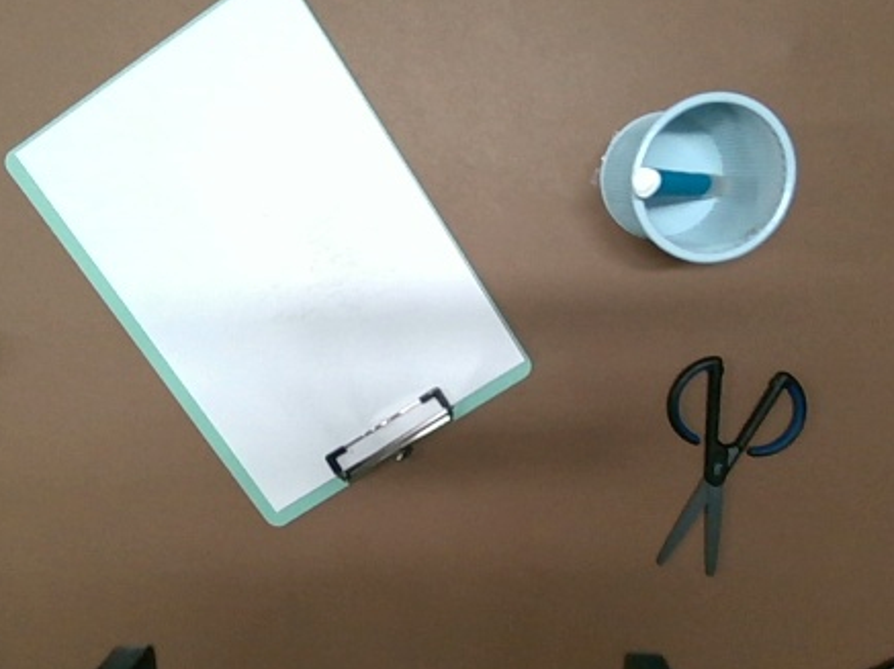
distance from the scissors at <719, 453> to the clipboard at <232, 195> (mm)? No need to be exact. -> 379 millimeters
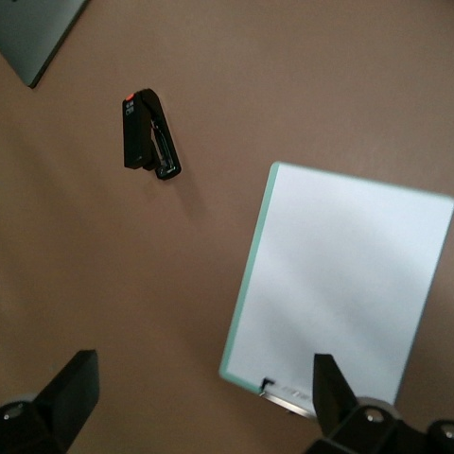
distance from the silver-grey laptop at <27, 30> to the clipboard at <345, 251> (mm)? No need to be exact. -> 679 millimeters
